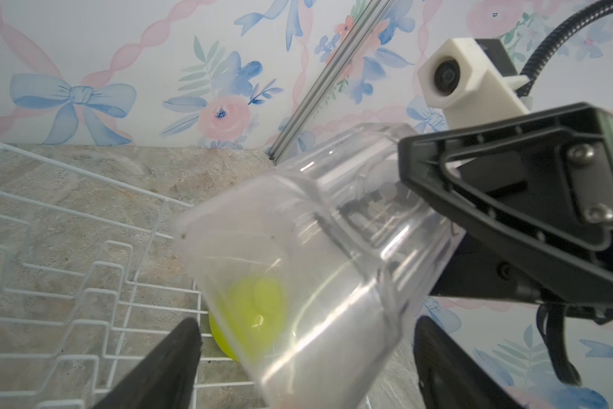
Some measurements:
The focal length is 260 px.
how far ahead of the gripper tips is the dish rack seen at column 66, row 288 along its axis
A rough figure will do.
15 cm.
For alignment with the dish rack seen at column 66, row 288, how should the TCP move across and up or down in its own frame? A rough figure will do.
26 cm left, then 14 cm down.
